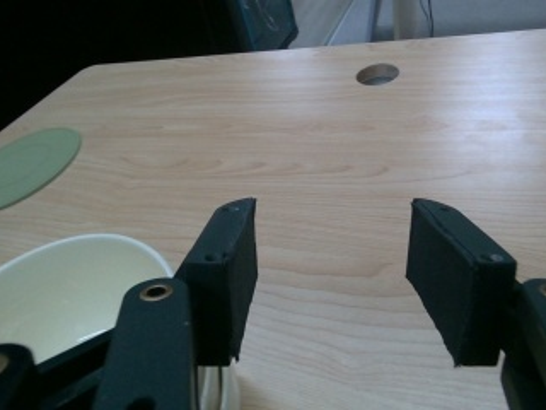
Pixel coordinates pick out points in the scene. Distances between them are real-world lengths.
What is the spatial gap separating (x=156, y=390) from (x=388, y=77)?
42.9 cm

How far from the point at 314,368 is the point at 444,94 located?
296mm

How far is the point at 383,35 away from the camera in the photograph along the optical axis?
174.6cm

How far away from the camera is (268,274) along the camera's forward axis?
0.900ft

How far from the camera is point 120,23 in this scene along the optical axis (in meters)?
1.477

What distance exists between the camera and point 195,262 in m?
0.073

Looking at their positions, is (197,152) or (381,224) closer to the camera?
(381,224)

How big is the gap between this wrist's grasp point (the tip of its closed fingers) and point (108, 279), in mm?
136

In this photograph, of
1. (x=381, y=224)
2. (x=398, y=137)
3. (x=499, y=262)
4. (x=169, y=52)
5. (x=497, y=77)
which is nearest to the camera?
(x=499, y=262)

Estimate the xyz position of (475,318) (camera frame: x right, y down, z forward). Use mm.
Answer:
(40, 22, 70)

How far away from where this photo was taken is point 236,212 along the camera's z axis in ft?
0.309

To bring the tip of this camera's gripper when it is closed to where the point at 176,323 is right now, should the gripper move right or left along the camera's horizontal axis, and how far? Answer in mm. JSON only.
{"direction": "left", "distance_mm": 33}

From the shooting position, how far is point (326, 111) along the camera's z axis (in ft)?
1.308

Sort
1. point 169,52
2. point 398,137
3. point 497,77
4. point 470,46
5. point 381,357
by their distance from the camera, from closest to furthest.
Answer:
point 381,357 → point 398,137 → point 497,77 → point 470,46 → point 169,52

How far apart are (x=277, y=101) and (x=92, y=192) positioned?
22.7cm

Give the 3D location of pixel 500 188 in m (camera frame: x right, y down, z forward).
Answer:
(0.173, -0.012, 0.267)

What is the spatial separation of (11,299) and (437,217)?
20.4 cm

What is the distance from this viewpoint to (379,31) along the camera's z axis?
1746mm

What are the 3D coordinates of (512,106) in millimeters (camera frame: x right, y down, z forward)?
(222, -91, 325)

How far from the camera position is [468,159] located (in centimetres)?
29.6

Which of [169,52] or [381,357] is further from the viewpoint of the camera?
[169,52]

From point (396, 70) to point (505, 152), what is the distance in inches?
7.09

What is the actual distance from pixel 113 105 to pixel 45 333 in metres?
0.424

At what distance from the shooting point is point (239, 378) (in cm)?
22.8

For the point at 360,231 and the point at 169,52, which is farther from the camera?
the point at 169,52

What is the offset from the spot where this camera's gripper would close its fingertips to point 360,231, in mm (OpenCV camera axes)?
(49, 14, 166)

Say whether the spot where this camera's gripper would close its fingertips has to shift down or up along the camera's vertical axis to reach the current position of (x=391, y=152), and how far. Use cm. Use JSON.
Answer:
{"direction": "up", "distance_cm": 5.3}
